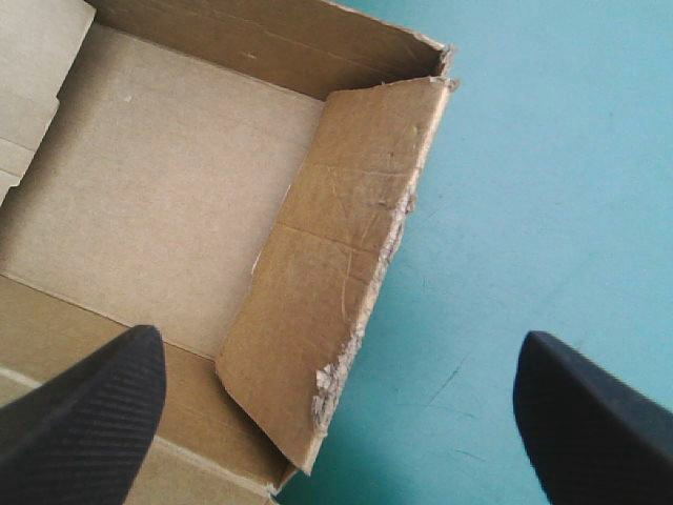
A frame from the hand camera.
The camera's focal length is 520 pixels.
Checking: how far is point <481, 424> from my camera right now? Answer in a sentence.

In this image, the depth of point <481, 424> is roughly 31.3 cm.

Checking: how far is point <266, 233> from the tray floor at pixel <158, 200>? Answer in a sentence.

The estimated distance from the tray floor at pixel <158, 200> to point <266, 233> is 6.9 cm.

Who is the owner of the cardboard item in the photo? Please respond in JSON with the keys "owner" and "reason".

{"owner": null, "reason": "The owner cannot be determined from the photo."}

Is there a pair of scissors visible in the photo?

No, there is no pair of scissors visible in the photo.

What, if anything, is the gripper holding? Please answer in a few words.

Nothing is being held.

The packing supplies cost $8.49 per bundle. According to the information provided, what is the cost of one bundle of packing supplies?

One bundle of packing supplies costs $8.49.

Compare the depth of point <566, 87> and point <542, 375>; which is closer to the camera? Answer in a sentence.

Checking point <566, 87> against point <542, 375>, the one with less depth is point <542, 375>.

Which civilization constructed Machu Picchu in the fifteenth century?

Machu Picchu was constructed by the Inca civilization.

